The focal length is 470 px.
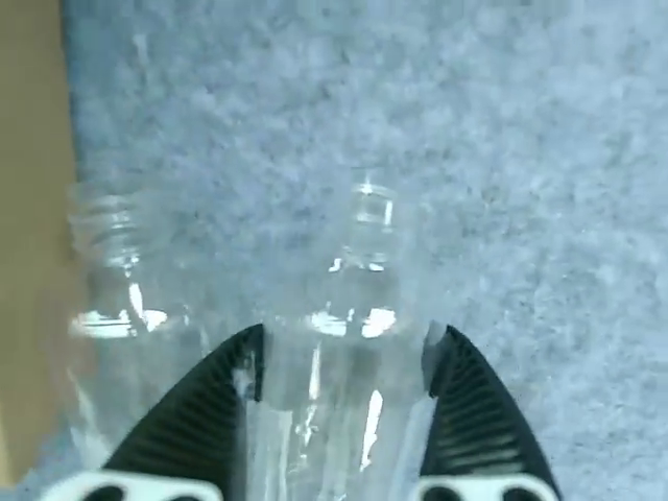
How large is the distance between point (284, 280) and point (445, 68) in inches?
2.64

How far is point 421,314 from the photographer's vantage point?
0.125 m

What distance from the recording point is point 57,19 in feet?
0.323

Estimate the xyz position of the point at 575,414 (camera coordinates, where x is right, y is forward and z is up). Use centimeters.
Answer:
(7.3, 15.0, -5.2)

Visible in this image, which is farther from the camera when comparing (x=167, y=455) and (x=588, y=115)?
(x=588, y=115)

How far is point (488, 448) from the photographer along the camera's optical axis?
0.279 feet

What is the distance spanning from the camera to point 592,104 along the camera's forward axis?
105 mm

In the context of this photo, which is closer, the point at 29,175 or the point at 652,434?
the point at 29,175

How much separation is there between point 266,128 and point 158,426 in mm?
68

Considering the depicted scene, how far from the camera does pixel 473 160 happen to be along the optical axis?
0.369ft

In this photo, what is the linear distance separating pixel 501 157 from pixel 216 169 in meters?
0.069

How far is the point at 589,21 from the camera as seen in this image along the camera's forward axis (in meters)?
0.097

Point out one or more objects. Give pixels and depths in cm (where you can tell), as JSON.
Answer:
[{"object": "clear bottle", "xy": [350, 262]}, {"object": "bench", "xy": [501, 125], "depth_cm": 10.8}]

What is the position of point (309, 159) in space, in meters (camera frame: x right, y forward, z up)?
(-0.009, 0.114, 0.022)

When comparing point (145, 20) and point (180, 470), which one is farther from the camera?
point (145, 20)

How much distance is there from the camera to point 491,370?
0.106 meters

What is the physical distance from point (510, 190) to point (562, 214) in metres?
0.015

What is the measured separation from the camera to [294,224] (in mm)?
123
